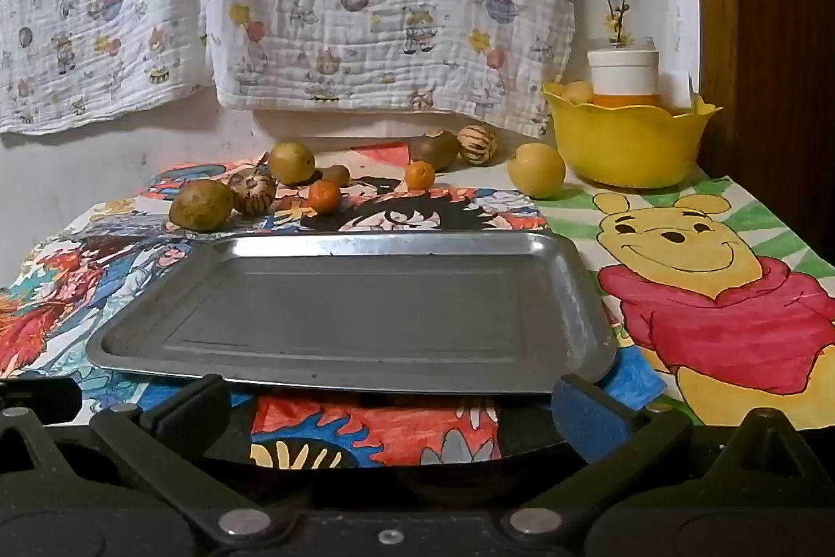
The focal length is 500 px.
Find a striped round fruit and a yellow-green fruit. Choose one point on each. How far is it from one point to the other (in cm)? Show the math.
Striped round fruit: pixel (251, 192), depth ≈ 48.9 cm
Yellow-green fruit: pixel (291, 162), depth ≈ 57.4 cm
Offset across the image ≈ 5.2 cm
Depth offset = 57.4 − 48.9 = 8.5 cm
Distance = √(offset across the image² + depth offset²) = √(5.2² + 8.5²) = 10.0 cm
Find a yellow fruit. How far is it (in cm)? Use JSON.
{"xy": [537, 170], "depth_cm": 47.1}
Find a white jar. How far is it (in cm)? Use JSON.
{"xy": [623, 71], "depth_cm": 45.8}
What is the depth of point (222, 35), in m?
0.545
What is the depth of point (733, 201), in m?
0.434
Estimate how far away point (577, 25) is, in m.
0.567
